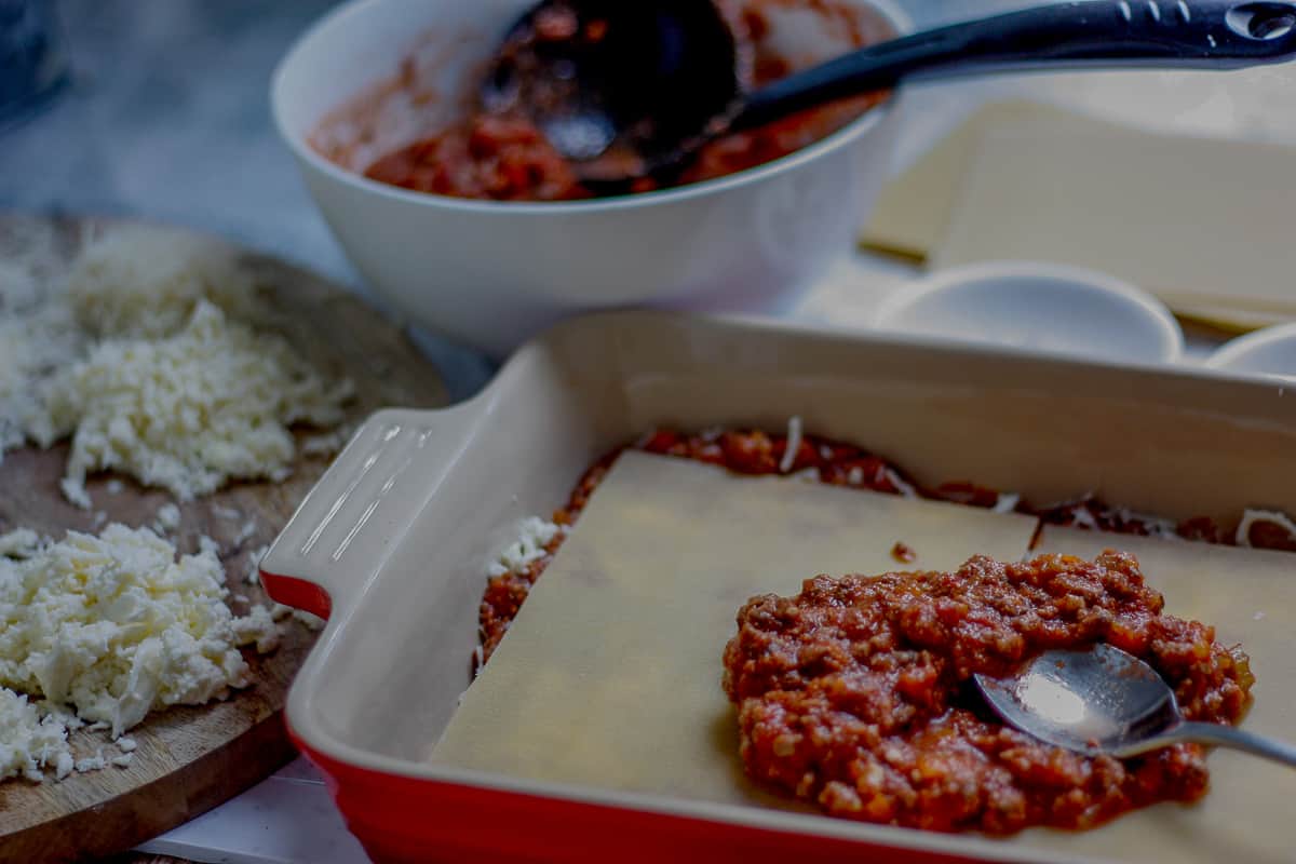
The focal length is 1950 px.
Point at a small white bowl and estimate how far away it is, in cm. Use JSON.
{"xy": [1037, 311], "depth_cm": 59.1}
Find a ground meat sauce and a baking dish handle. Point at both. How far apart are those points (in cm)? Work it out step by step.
Ground meat sauce: at (919, 712), depth: about 45.5 cm
Baking dish handle: at (363, 507), depth: about 48.1 cm
Difference across the image: about 14.1 cm
Depth difference = 48.1 - 45.5 = 2.6 cm
Straight-line distance = sqrt(difference across the image^2 + depth difference^2) = sqrt(14.1^2 + 2.6^2) = 14.3 cm
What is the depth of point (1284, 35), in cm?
48.4
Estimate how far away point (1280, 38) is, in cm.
48.4
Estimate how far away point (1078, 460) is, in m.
0.52
